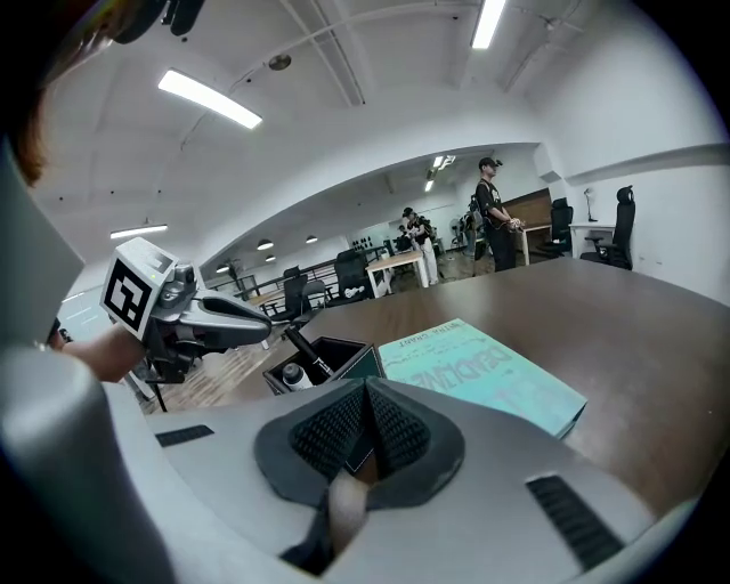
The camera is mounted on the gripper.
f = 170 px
<question>Taking depth into account, what's the distance between the holder at pixel (341, 342) and the dark marker at pixel (307, 351)?
[1] 0.02m
[2] 0.08m
[3] 0.04m</question>
<answer>[3]</answer>
<question>What's the distance from my viewpoint to the dark marker at pixel (307, 351)?
[1] 0.18m
[2] 0.34m
[3] 1.20m
[4] 0.64m</question>
<answer>[1]</answer>
<question>What is the depth value of the holder at pixel (341, 342)?
[1] 0.12m
[2] 0.30m
[3] 0.19m</question>
<answer>[3]</answer>
<question>Give the 3D distance separating the spot at (228, 161) and the spot at (285, 173).
[1] 1.29m
[2] 2.77m
[3] 5.95m
[4] 0.60m</question>
<answer>[1]</answer>
<question>From where this photo was taken, how far away is the spot at (440, 389)?
[1] 0.33m
[2] 0.18m</question>
<answer>[2]</answer>
<question>What depth would a depth sensor at the camera report for the spot at (228, 161)?
[1] 2.27m
[2] 4.24m</question>
<answer>[1]</answer>
